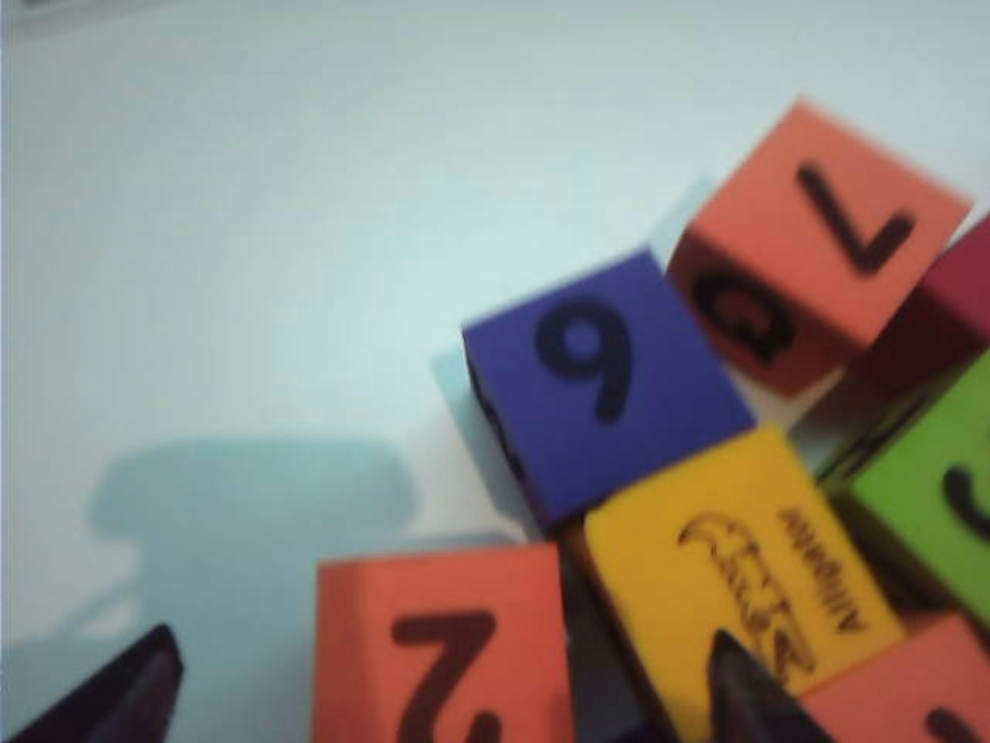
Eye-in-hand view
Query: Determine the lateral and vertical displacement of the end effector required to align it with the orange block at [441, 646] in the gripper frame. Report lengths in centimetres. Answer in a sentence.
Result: Move 0.4 centimeters left and 3.6 centimeters down.
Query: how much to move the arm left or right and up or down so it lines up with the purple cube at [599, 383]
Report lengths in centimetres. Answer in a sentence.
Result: Slide 2.9 centimeters right and 0.0 centimeters up.
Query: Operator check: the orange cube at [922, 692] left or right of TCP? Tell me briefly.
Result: right
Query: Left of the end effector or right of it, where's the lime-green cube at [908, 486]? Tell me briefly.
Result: Should be right.
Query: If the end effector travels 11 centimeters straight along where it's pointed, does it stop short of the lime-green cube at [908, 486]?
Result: no
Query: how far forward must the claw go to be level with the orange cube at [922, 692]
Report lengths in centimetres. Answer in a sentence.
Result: That'd be 2.5 centimeters.
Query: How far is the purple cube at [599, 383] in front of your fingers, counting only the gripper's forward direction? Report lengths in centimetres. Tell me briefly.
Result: Approximately 7.3 centimeters.
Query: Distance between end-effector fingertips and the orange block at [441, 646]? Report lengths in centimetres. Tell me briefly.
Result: Something like 4.8 centimeters.
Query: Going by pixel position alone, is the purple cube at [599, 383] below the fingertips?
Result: No.
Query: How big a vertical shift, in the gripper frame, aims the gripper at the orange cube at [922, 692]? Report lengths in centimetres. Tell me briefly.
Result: A correction of 4.0 centimeters down.
